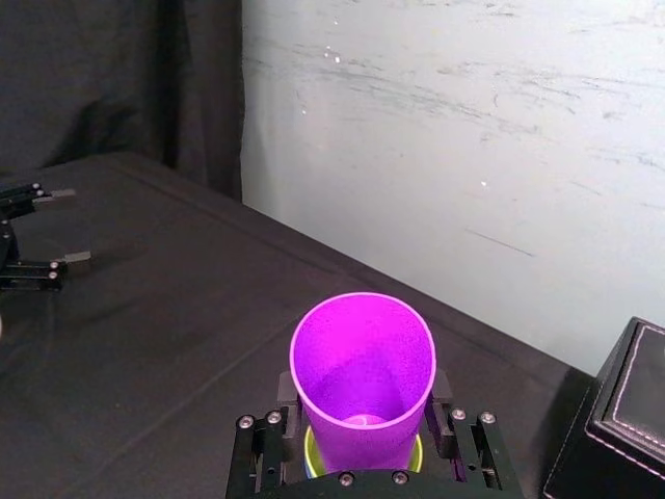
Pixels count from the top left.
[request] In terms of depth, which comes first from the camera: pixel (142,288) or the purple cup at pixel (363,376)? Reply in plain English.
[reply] Of pixel (142,288) and the purple cup at pixel (363,376), the shallower in depth is the purple cup at pixel (363,376).
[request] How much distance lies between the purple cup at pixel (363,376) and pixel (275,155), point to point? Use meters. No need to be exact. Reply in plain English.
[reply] The straight-line distance between the purple cup at pixel (363,376) and pixel (275,155) is 0.82 meters.
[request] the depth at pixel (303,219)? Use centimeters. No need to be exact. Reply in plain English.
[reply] In this image, the depth of pixel (303,219) is roughly 97 centimeters.
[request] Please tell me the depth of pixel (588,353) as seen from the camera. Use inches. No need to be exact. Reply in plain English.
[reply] Seen from the camera, pixel (588,353) lies at a depth of 25 inches.
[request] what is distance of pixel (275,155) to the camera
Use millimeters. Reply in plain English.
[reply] Pixel (275,155) lies at roughly 948 millimeters from the camera.
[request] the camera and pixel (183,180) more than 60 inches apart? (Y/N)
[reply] N
